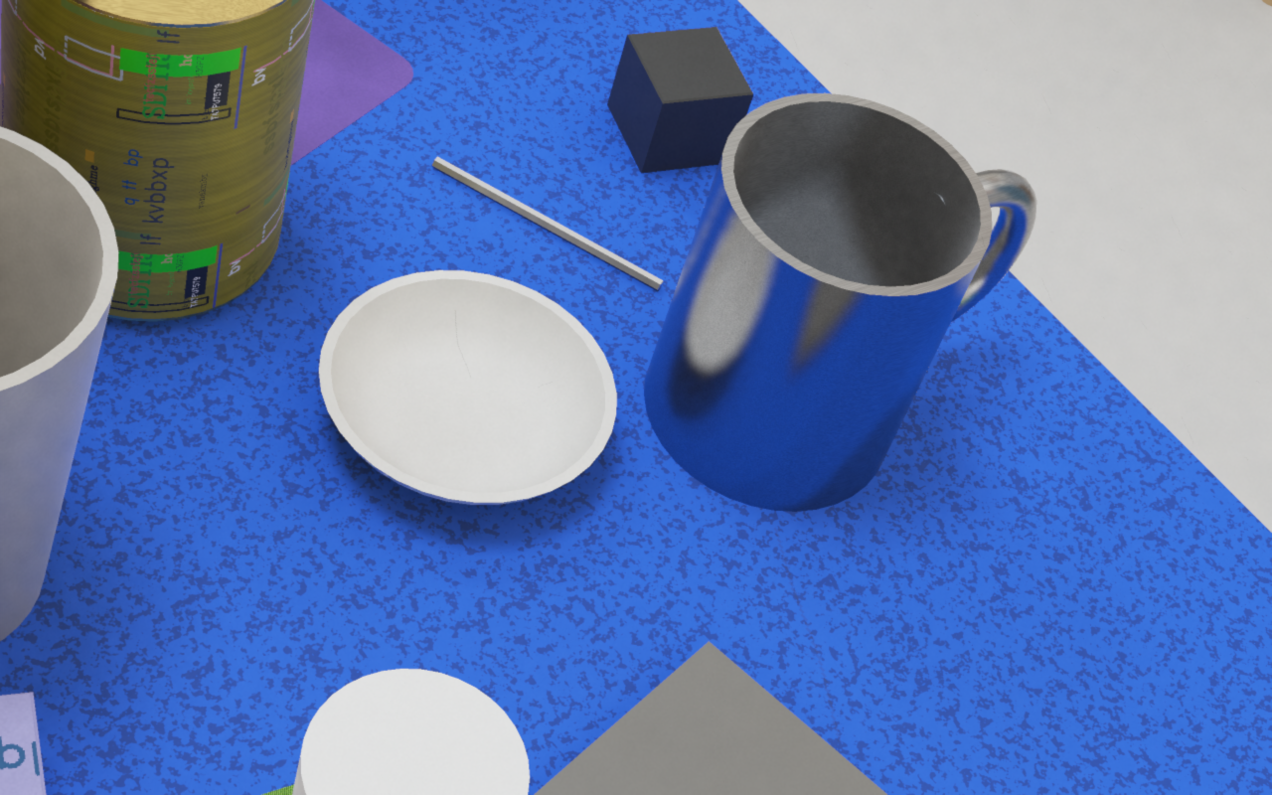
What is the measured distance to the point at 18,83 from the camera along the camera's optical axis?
21.51 inches

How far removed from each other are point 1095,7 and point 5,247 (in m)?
1.646

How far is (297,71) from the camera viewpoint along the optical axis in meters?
0.557

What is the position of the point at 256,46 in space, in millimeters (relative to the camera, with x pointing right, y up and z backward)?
(-88, 82, -531)

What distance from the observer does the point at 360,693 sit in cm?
30.2

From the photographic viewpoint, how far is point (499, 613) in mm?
561

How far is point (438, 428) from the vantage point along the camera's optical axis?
0.588 meters

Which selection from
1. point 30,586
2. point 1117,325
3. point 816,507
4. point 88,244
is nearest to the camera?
point 88,244

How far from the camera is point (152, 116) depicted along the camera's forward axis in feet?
1.754

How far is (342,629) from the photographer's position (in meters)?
0.548

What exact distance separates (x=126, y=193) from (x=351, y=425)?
7.9 cm

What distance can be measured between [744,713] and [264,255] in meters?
0.176

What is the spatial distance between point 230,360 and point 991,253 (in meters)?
0.206

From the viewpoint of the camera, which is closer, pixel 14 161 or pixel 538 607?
pixel 14 161

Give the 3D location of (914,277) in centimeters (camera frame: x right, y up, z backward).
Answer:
(7.4, 3.2, -60.2)

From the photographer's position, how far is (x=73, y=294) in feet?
1.597

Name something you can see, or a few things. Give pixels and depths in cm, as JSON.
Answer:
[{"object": "block", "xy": [678, 97], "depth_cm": 65.3}, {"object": "mug", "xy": [805, 343], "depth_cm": 55.2}]

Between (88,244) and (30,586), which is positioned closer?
(88,244)
